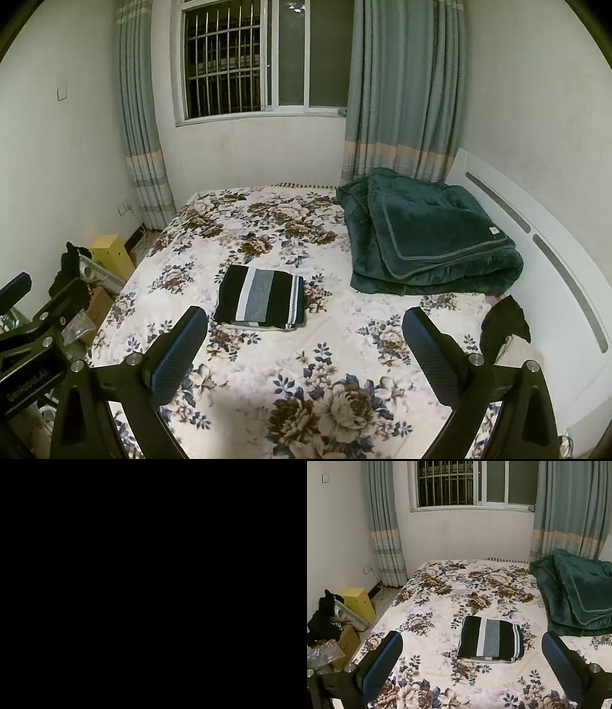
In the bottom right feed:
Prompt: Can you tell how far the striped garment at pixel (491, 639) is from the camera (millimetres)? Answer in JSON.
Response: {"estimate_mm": 702}

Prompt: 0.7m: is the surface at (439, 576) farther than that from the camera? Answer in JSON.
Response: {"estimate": true}

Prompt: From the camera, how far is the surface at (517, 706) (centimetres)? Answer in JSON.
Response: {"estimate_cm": 49.9}

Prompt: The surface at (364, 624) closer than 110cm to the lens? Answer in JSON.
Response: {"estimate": false}

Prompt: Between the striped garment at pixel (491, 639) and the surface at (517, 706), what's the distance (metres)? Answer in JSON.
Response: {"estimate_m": 0.323}

